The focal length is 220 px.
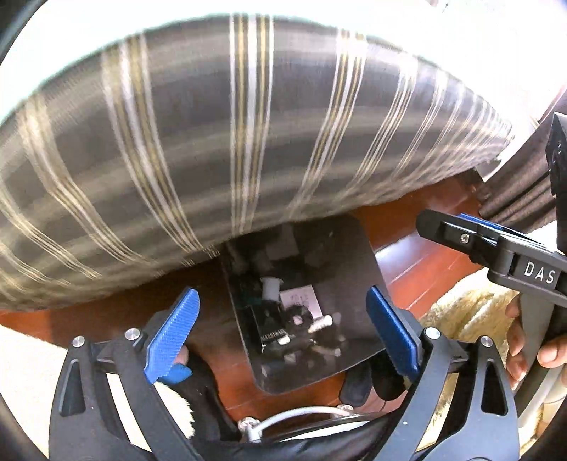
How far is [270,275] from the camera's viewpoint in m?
0.407

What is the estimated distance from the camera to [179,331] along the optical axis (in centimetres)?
8.0

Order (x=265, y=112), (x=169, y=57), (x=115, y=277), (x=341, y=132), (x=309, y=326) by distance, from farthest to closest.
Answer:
(x=309, y=326) > (x=115, y=277) > (x=341, y=132) > (x=265, y=112) > (x=169, y=57)

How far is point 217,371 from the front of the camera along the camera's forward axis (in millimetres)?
366

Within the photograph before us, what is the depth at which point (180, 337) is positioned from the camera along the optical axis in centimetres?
8.0

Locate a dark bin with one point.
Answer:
(357, 269)

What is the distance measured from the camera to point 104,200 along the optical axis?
6.6 centimetres

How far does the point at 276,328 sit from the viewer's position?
1.194ft

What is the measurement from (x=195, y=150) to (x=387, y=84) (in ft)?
0.295

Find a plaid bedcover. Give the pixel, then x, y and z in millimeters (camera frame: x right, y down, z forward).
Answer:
[212, 142], at (-26, -31, 73)

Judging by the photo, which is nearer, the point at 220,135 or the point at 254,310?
the point at 220,135

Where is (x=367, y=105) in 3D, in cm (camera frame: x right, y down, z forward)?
(3.9, -5.7, 8.4)

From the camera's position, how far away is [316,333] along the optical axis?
0.366 metres

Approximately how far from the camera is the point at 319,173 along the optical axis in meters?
0.118

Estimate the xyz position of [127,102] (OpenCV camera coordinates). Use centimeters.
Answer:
(-4.7, -3.8, 4.4)

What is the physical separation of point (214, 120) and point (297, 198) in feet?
0.261

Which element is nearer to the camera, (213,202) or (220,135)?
(220,135)

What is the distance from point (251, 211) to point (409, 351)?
0.357ft

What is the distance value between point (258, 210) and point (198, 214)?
3.8cm

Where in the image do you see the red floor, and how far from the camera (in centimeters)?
[418, 249], 58.7 centimeters
